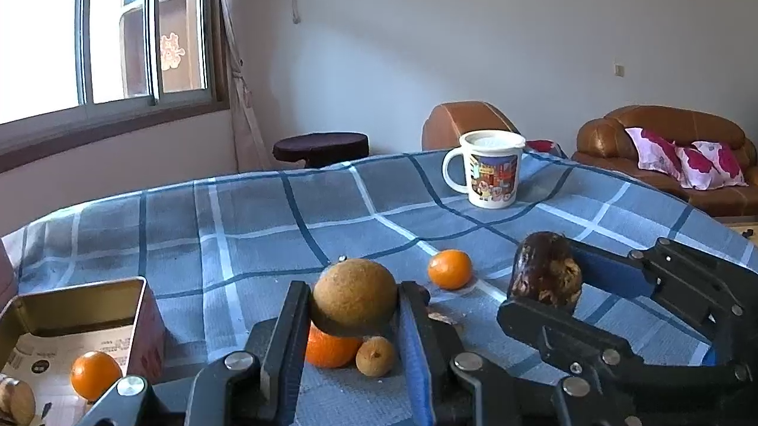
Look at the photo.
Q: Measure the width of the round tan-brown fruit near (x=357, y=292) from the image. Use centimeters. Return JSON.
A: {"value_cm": 2.6}
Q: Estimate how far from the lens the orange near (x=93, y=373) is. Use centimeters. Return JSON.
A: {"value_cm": 17.3}
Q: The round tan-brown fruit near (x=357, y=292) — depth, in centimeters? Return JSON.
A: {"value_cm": 10.7}
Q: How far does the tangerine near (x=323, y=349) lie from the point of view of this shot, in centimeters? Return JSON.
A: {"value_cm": 21.8}
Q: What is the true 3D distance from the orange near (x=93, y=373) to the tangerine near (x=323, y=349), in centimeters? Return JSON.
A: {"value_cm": 15.7}
